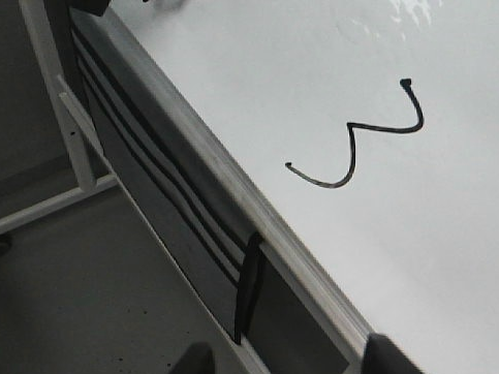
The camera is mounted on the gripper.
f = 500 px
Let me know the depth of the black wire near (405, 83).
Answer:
11.1 inches
